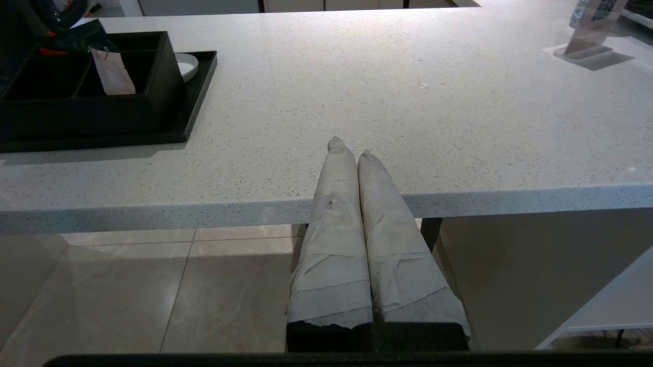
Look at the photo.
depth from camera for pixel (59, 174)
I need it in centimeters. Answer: 35 centimeters
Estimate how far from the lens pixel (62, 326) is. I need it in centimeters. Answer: 107 centimeters
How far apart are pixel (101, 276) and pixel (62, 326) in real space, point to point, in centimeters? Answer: 19 centimeters
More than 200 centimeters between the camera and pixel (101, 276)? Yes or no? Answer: No
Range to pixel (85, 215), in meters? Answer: 0.32 meters
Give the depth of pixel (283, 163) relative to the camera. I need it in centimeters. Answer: 35 centimeters
